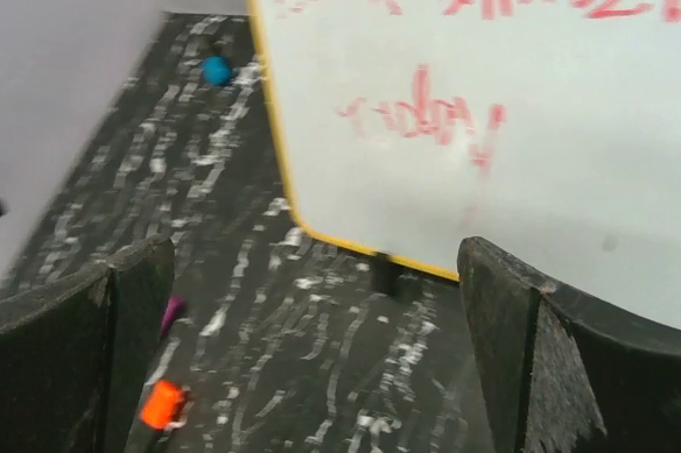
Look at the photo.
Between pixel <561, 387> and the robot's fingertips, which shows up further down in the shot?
Pixel <561, 387>.
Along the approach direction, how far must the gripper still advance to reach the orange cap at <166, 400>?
5.9 centimeters.
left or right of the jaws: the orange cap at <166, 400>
Left.
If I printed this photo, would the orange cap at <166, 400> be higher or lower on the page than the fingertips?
Lower.
